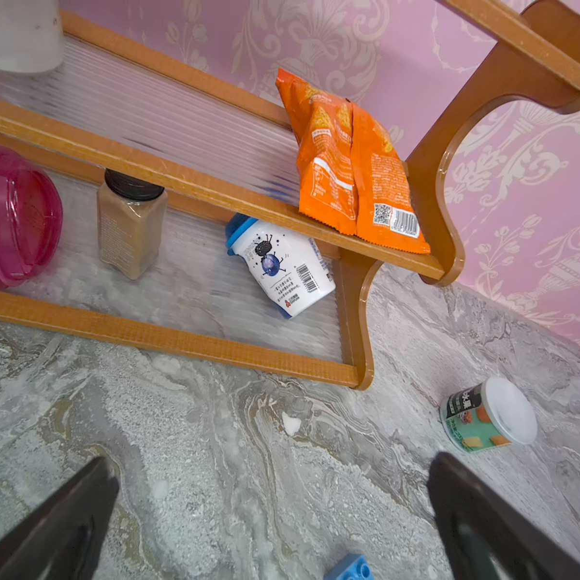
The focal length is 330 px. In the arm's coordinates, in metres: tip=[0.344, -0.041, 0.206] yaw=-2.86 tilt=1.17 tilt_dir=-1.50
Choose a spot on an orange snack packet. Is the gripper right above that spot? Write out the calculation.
Orange snack packet: at (320, 111)
Going straight down, the gripper lands at: (156, 518)
Error right in the image ≈ 0.038 m
Error up in the image ≈ 0.225 m
Image right, in the arm's axes = (cos(yaw), sin(yaw)) = (cos(-2.86), sin(-2.86)) = (-0.961, -0.278)
Image up, in the arm's axes = (-sin(yaw), cos(yaw)) = (0.278, -0.961)
Move = error right × image right + error up × image up = 0.038 × (-0.961, -0.278) + 0.225 × (0.278, -0.961) = (0.026, -0.227) m
New position = tip + move = (0.344, -0.041) + (0.026, -0.227) = (0.370, -0.268) m
Length of the move = √(0.026² + (-0.227)²) = 0.228 m
Lined up (within 0.02 m)? 0.228 ≥ 0.02, so no
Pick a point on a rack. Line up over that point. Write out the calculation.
Rack: at (71, 105)
Going straight down, the gripper lands at: (156, 518)
Error right in the image ≈ -0.120 m
Error up in the image ≈ 0.200 m
Image right, in the arm's axes = (cos(yaw), sin(yaw)) = (cos(-2.86), sin(-2.86)) = (-0.961, -0.278)
Image up, in the arm's axes = (-sin(yaw), cos(yaw)) = (0.278, -0.961)
Move = error right × image right + error up × image up = -0.120 × (-0.961, -0.278) + 0.200 × (0.278, -0.961) = (0.171, -0.159) m
New position = tip + move = (0.344, -0.041) + (0.171, -0.159) = (0.515, -0.200) m
Length of the move = √(0.171² + (-0.159)²) = 0.233 m
Lined up to begin with (within 0.02 m)? 0.233 ≥ 0.02, so no
